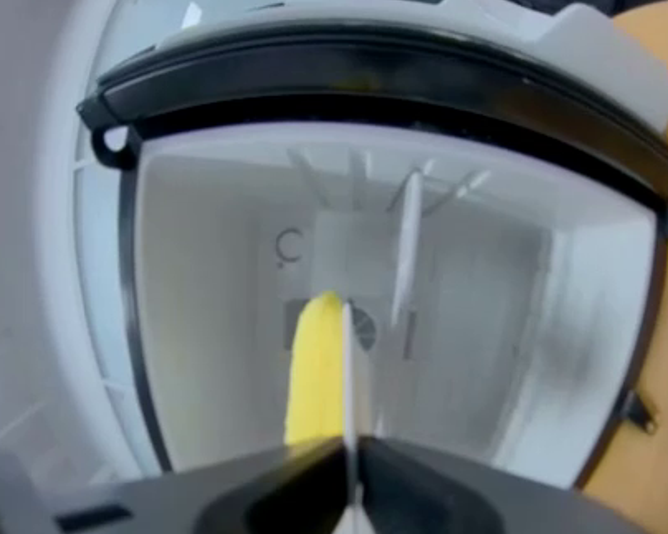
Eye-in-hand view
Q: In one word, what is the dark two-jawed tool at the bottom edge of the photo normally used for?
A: Gripping
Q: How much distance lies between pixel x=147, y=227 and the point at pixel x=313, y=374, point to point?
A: 154 mm
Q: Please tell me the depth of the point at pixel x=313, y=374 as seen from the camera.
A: 132 mm
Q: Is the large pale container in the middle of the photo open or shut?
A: Open
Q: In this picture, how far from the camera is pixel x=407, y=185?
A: 182 mm
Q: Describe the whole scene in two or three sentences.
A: A wide-angle view looks down into a pale, box-like container with a dark rim. A dark gripper reaches in from the bottom edge, with a long yellow object at its jaws. A tan surface shows on the right, and pale surfaces are visible on the left.
